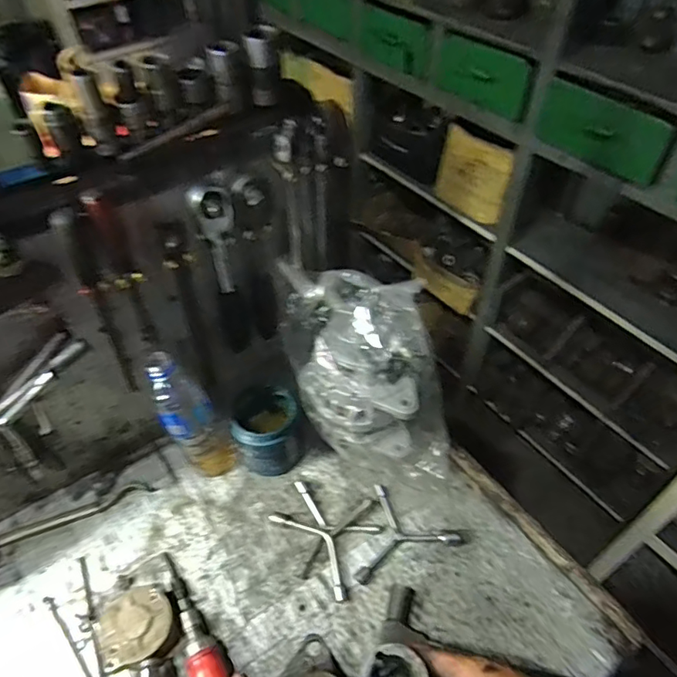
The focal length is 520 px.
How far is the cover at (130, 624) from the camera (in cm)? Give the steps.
Edges: (97, 640), (173, 612)
True size across the view ≈ 9.3 cm
Size in pixels = √((173 − 97)² + (640 − 612)²) = 81 px
Distance from the camera = focal length × true size ÷ size in pixels = 520 × 9.3 ÷ 81 = 59.7 cm
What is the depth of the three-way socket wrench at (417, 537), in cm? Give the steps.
Edges: (353, 576), (466, 538)
True size across the view ≈ 15.0 cm
Size in pixels = √((466 − 353)² + (576 − 538)²) = 119 px
Distance from the camera = focal length × true size ÷ size in pixels = 520 × 15.0 ÷ 119 = 65.5 cm
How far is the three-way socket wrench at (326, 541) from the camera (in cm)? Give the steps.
Edges: (294, 484), (383, 529)
True size across the view ≈ 12.8 cm
Size in pixels = √((383 − 294)² + (529 − 484)²) = 100 px
Distance from the camera = focal length × true size ÷ size in pixels = 520 × 12.8 ÷ 100 = 66.6 cm
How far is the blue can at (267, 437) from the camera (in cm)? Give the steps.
Edges: (267, 386), (267, 476)
True size across the view ≈ 12.4 cm
Size in pixels = 476 − 386 = 90 px
Distance from the camera = focal length × true size ÷ size in pixels = 520 × 12.4 ÷ 90 = 71.6 cm
